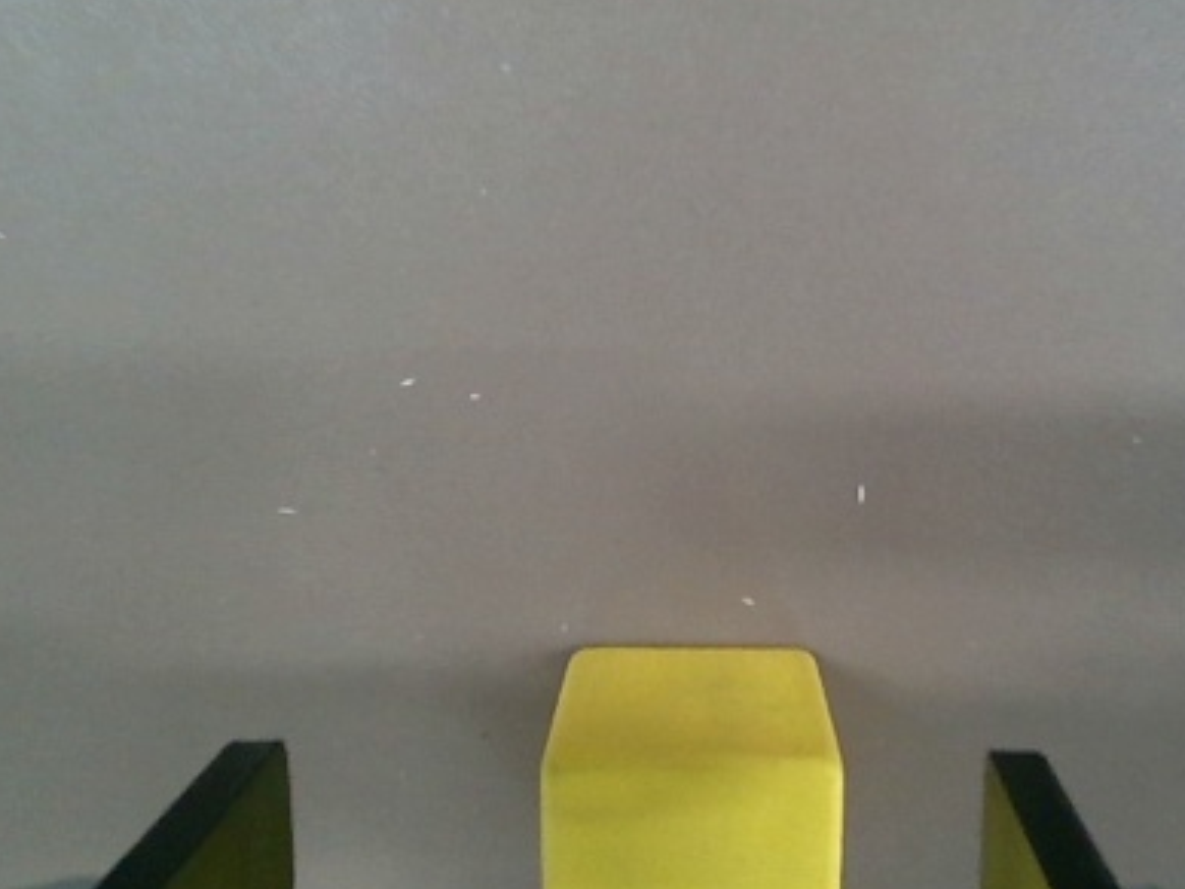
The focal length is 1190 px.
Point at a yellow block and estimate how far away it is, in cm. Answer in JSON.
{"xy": [694, 780], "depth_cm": 18.6}
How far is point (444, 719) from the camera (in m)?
0.237
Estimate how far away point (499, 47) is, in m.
0.219
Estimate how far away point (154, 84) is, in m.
0.218
